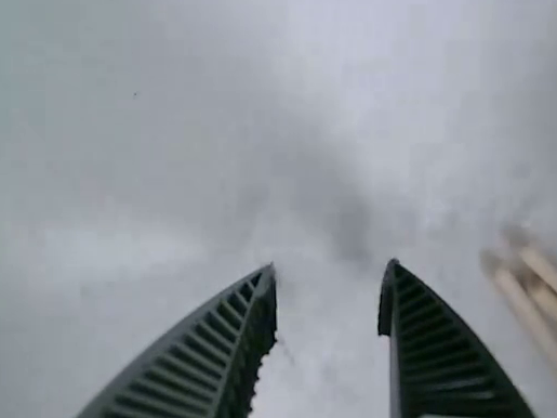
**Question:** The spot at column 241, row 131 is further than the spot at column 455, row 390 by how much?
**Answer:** ~5.0 centimetres

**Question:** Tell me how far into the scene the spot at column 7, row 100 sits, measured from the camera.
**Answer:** ~13.8 centimetres

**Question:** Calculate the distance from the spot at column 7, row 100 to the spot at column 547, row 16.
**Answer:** ~14.7 centimetres

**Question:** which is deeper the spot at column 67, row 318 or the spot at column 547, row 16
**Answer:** The spot at column 67, row 318

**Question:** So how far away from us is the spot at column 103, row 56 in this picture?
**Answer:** ~13.4 centimetres

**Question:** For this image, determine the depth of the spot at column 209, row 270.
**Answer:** ~14.5 centimetres

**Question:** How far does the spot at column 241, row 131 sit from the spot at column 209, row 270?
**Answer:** ~4.2 centimetres

